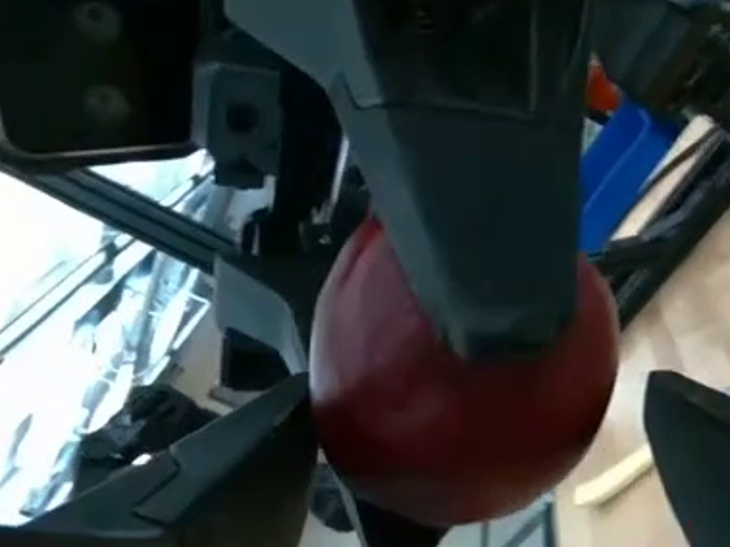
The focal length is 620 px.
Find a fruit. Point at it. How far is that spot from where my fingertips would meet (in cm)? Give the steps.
Where the fingertips would meet: at (480, 396), depth: about 10.9 cm
Fruit: at (457, 374), depth: about 7.6 cm
Ahead = object depth - fingertip depth = 7.6 - 10.9 = -3.3 cm
Right of the fingertips: about -0.6 cm
Down from the fingertips: about -0.8 cm
Total distance = sqrt(ahead^2 + right^2 + down^2) = sqrt((-3.3)^2 + (-0.6)^2 + (-0.8)^2) = 3.4 cm
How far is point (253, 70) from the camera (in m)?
0.134
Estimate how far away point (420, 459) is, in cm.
7.9
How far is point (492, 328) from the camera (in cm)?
6.7
